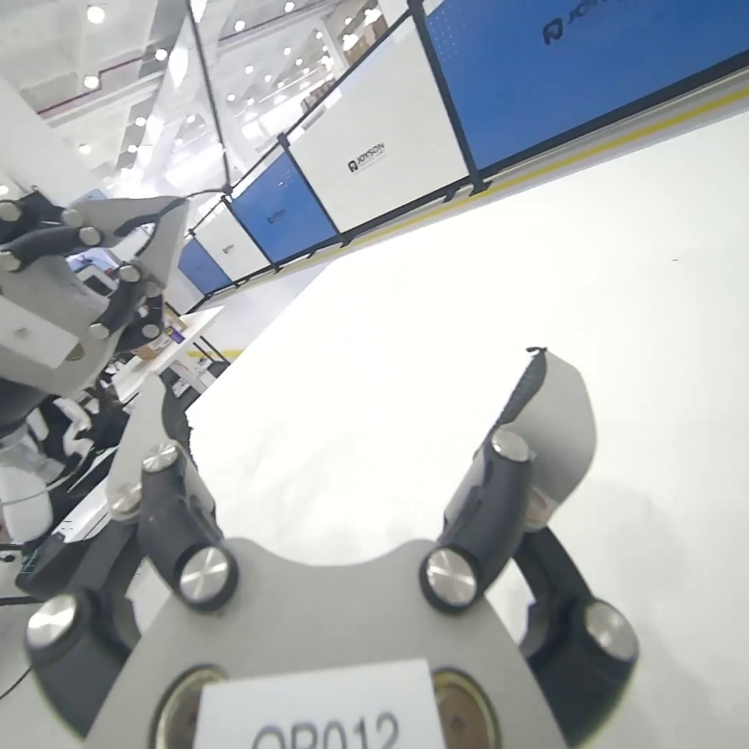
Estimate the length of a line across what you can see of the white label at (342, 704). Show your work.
Real size ≈ 3.2 cm
Opposite edges: (200, 704), (435, 704)
Size in pixels = 435 − 200 = 235 px
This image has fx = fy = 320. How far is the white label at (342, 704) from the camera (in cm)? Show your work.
Depth = focal length × real size / size in pixels = 320 × 3.2 / 235 = 4.4 cm
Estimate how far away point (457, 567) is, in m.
0.057
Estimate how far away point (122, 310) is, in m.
0.157
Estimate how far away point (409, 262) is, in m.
0.472
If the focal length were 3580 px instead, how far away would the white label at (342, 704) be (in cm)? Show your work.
Depth = focal length × real size / size in pixels = 3580 × 3.2 / 235 = 48.7 cm
